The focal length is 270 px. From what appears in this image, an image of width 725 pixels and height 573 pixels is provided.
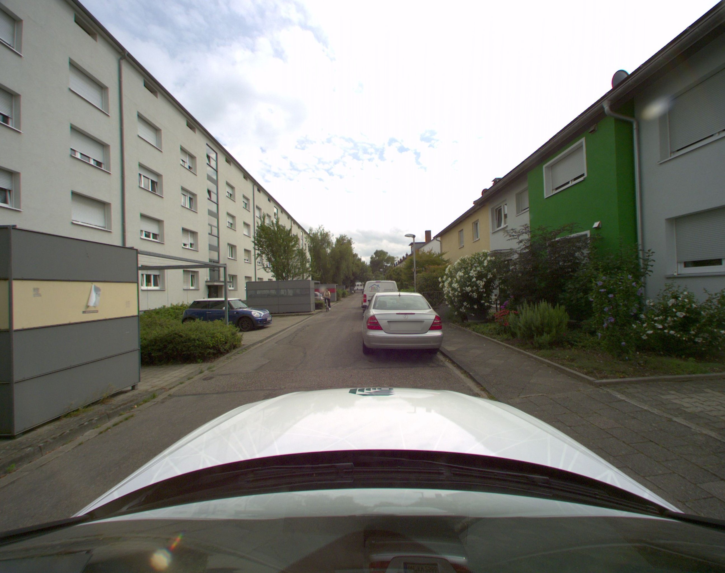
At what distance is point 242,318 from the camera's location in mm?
11476

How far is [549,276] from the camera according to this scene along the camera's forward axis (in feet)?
26.0

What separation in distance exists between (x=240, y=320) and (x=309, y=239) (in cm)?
4081

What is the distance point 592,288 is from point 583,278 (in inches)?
11.5

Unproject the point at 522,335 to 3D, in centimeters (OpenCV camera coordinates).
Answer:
(351, 113, 616)

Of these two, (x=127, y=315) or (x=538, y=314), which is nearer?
(x=127, y=315)

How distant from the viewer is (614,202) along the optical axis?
694cm

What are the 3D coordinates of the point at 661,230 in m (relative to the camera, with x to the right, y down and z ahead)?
(6.91, -1.26, 6.38)

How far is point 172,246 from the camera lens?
17.2 m

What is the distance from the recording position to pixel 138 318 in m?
4.52

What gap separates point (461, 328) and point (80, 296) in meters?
8.87

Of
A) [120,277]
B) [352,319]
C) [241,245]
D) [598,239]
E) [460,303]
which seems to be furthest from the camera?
[241,245]

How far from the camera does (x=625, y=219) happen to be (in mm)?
6880

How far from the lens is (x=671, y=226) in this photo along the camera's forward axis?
20.8ft

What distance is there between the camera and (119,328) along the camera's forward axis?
13.6 ft

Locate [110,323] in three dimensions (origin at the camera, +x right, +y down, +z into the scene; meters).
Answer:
(-3.80, 0.55, 4.01)

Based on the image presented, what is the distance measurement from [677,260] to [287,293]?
18159mm

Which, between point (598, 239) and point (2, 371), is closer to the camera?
point (2, 371)

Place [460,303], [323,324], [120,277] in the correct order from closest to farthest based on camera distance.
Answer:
[120,277] → [460,303] → [323,324]

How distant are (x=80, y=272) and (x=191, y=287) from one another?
716 inches

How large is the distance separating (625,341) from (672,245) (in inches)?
140

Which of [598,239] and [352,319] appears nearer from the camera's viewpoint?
[598,239]

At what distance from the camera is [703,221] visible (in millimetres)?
5752
